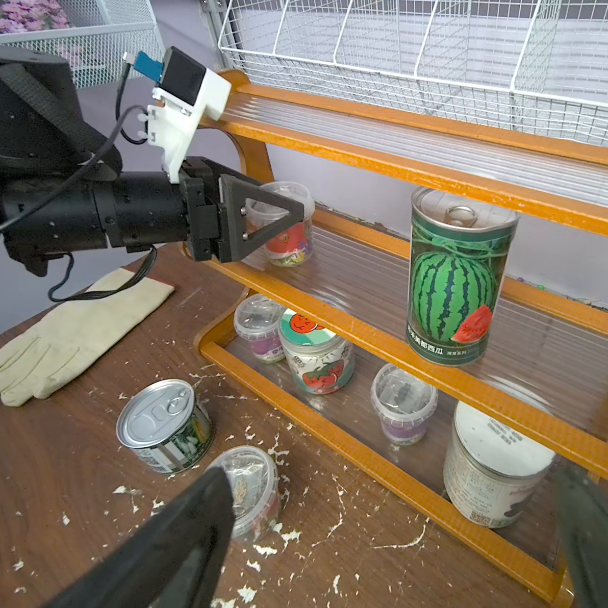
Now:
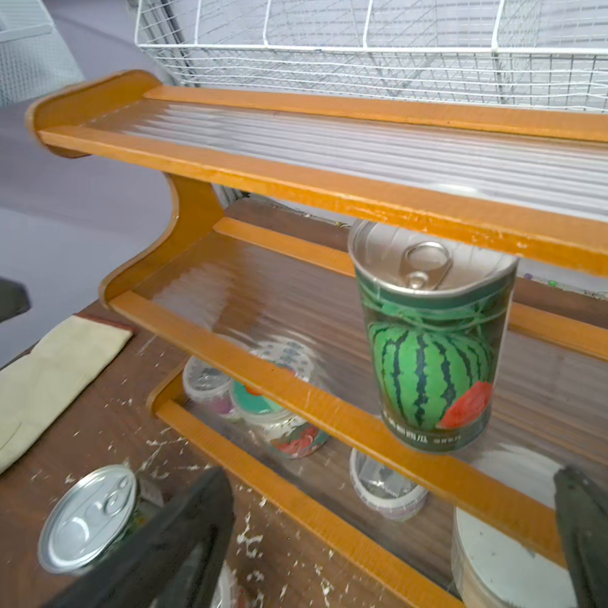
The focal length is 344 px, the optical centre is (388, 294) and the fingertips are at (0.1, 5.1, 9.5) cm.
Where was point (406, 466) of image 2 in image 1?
[425, 372]
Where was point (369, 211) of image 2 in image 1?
[429, 181]
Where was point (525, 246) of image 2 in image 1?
[523, 205]
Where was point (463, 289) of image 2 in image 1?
[485, 229]
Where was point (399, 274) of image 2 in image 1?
[444, 220]
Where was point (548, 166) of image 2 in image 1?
[541, 168]
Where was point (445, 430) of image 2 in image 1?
[456, 343]
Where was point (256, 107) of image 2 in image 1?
[332, 109]
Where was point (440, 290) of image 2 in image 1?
[471, 228]
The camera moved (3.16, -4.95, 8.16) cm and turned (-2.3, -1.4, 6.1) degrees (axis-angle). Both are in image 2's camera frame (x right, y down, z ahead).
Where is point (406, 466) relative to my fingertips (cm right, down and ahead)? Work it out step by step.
In image 1: (425, 372)
Lens distortion: small
With the camera's turn undone = (425, 372) rotated by (2.3, 1.4, -6.1) degrees = (441, 353)
Disparity in y = 353 - 466 = -113 px
Pixels from centre = 353 - 294 = 59 px
Depth = (focal length × move down - pixels from centre × move ahead) / disparity = (344 × (-4.95) - 59 × 8.16) / (-113) = (-1702.8 - 481.44) / (-113) = -2184.24 / (-113) = 19.3 cm
Right of the camera ≈ 1.0 cm
Down from the camera ≈ 9.1 cm
Offset = (right, down, depth) - fingertips = (1.0, 9.1, 19.3) - (0.1, 5.1, 9.5) = (0.9, 4.0, 9.8) cm
Between the fingers? no
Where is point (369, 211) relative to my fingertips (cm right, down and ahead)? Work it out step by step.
In image 1: (429, 181)
Lens distortion: small
With the camera's turn undone = (429, 181) rotated by (2.3, 1.4, -6.1) degrees = (425, 161)
Disparity in x = 425 - 369 = 56 px
Pixels from centre = 425 - 388 = 37 px
Depth = (focal length × move right - pixels from centre × move ahead) / disparity = (344 × 3.16 - 37 × 8.16) / 56 = (1087.04 - 301.92) / 56 = 785.12 / 56 = 14.0 cm
Right of the camera ≈ -0.8 cm
Down from the camera ≈ -3.2 cm
Offset = (right, down, depth) - fingertips = (-0.8, -3.2, 14.0) - (0.1, 5.1, 9.5) = (-0.9, -8.3, 4.5) cm
Between the fingers? no
